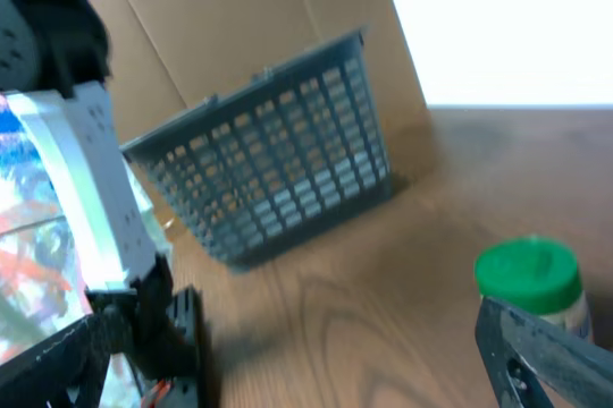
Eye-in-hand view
What's the approach-axis offset to the green-lidded jar seen at (x=527, y=268) from the fingertips?
A. 91 mm
B. 151 mm
B.
How far left/right must the TCP travel to sit in line with the green-lidded jar seen at (x=527, y=268)?
A. 176 mm left
B. 176 mm right
B.
